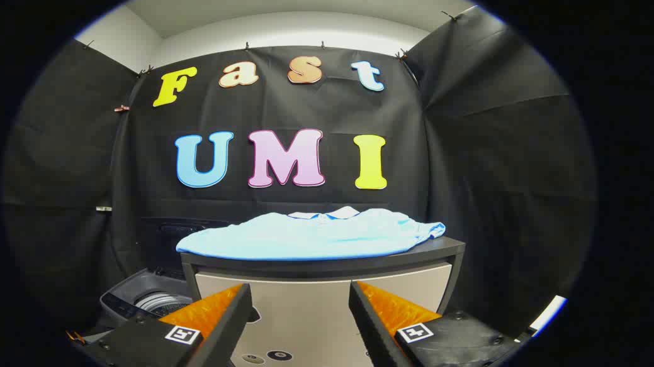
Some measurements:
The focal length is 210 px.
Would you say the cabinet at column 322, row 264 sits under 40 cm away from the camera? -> Yep.
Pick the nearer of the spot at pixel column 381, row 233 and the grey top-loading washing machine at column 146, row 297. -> The spot at pixel column 381, row 233.
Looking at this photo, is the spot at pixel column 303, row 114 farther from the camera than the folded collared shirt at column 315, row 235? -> Yep.
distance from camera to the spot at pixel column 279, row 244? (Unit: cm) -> About 26.1 cm.
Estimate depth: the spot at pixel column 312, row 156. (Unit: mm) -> About 978 mm.
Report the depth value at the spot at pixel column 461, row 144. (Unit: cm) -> About 83.8 cm.
